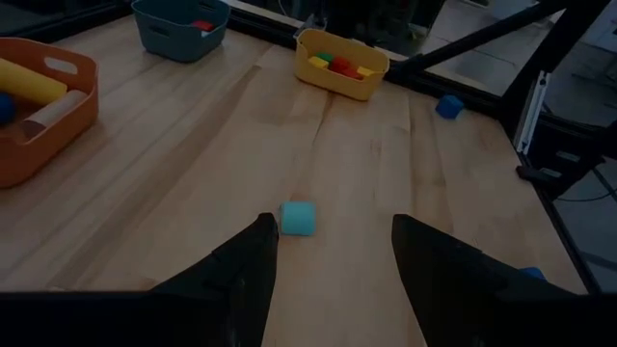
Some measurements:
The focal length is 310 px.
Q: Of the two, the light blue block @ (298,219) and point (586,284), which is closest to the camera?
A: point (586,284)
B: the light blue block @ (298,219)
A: B
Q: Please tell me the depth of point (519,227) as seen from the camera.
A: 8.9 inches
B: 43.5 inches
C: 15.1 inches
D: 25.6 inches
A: C
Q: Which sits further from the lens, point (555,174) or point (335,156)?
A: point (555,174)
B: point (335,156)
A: A
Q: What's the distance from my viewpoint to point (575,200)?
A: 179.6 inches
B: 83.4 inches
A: B
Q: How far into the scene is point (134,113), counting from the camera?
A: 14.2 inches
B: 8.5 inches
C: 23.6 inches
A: A
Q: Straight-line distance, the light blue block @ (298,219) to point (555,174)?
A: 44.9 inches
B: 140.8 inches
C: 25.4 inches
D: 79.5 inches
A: C
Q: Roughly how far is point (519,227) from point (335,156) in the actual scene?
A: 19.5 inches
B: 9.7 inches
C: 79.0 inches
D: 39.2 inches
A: B
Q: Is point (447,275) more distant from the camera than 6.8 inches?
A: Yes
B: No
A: B
